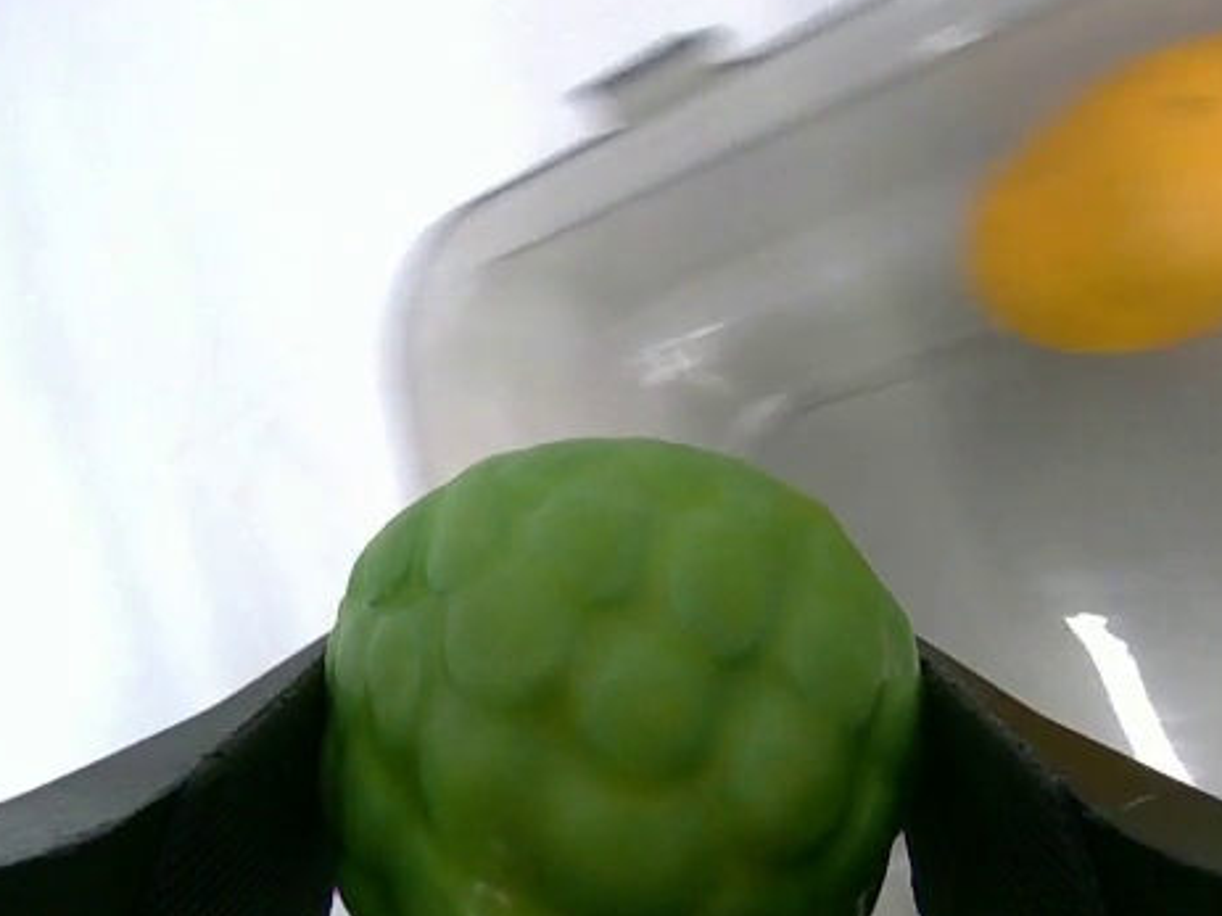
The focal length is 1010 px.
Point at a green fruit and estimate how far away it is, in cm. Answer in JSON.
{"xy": [618, 682], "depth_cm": 10.2}
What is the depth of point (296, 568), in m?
0.489
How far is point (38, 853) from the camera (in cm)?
6.8
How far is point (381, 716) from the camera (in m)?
0.110
